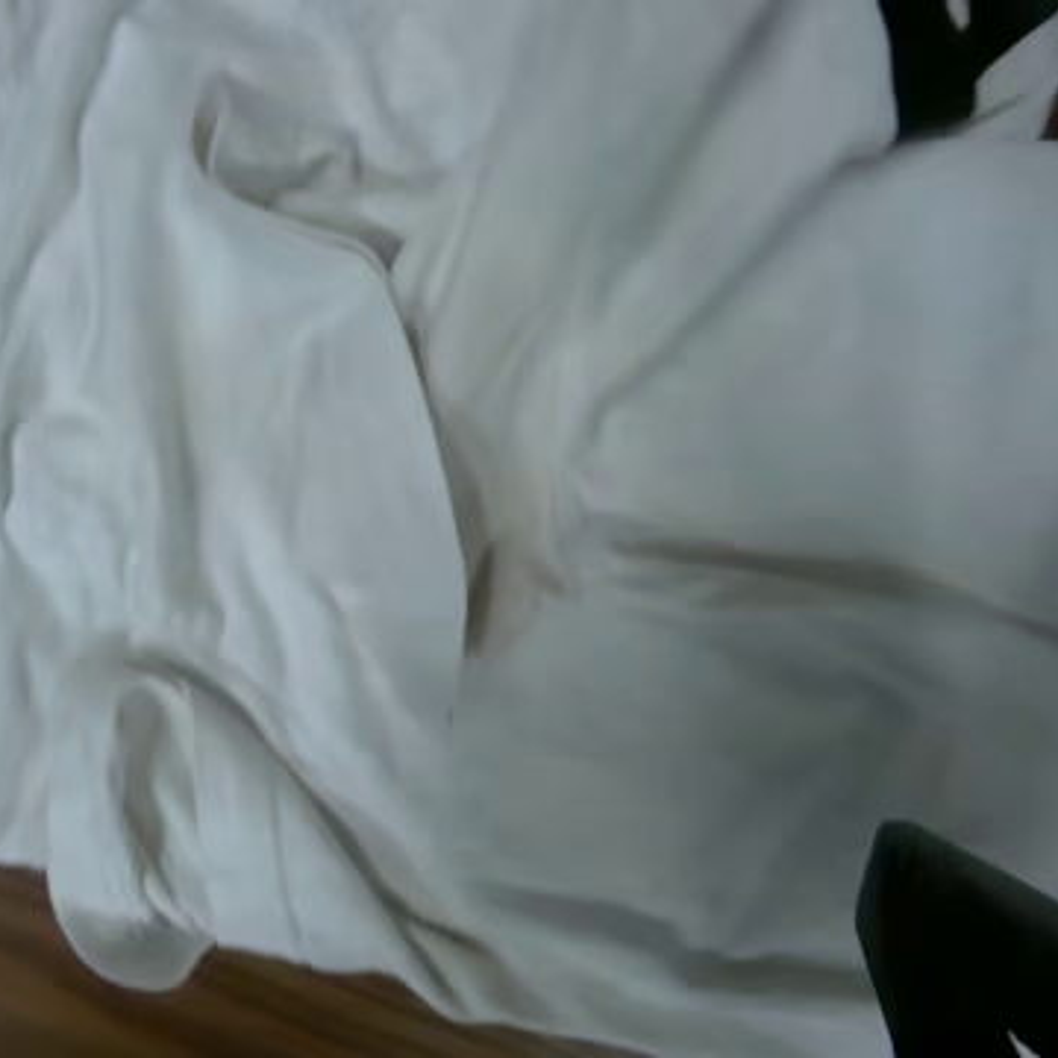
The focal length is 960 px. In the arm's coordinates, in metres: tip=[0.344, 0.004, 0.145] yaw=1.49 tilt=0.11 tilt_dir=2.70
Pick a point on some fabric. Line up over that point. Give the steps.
Fabric: pixel (636, 480)
Going straight down, the gripper lands at: (382, 447)
Error right in the picture ~ 0.067 m
Error up in the picture ~ -0.010 m
Picture right, in the arm's axes = (cos(yaw), sin(yaw)) = (cos(1.49), sin(1.49)) = (0.081, 0.997)
Picture up, in the arm's axes = (-sin(yaw), cos(yaw)) = (-0.997, 0.081)
Move = error right * picture right + error up * picture up = 0.067 * (0.081, 0.997) + (-0.010) * (-0.997, 0.081) = (0.015, 0.066) m
New position = tip + move = (0.344, 0.004) + (0.015, 0.066) = (0.359, 0.070) m
Length of the move = sqrt(0.015**2 + 0.066**2) = 0.068 m
Lined up already (within 0.02 m)? 0.068 >= 0.02, so no
